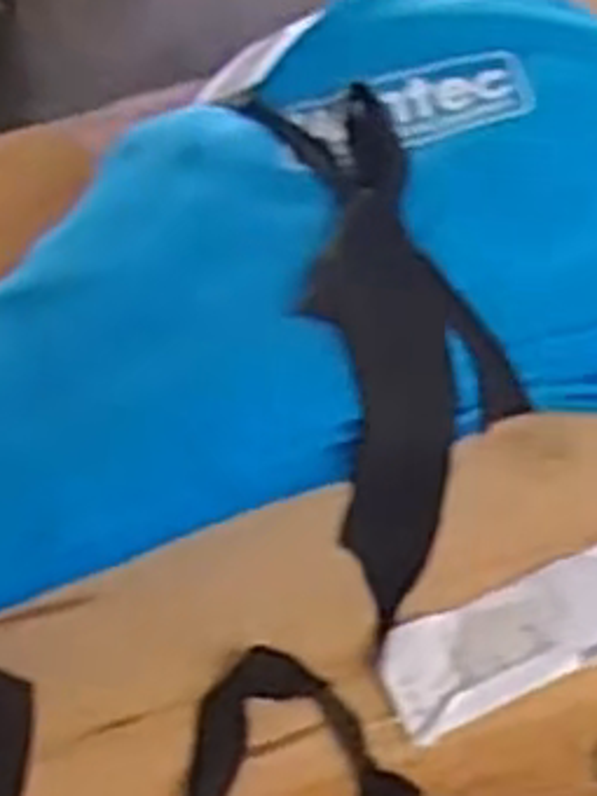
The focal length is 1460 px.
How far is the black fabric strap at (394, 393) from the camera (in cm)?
70.0
